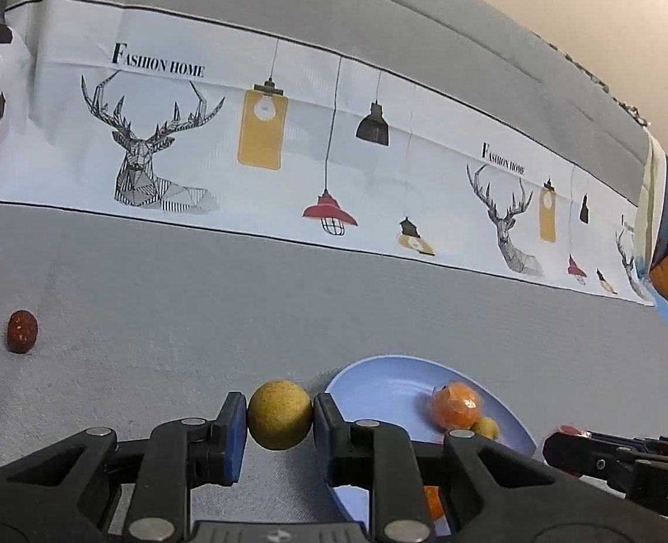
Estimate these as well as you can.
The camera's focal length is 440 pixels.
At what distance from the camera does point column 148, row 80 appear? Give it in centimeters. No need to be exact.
49 centimeters
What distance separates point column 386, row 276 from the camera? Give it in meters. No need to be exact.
0.53 meters
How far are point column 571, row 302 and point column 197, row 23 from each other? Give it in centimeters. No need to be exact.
78 centimeters
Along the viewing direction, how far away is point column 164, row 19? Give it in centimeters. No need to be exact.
48 centimeters
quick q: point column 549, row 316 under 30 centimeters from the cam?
no
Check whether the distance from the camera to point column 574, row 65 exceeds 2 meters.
no
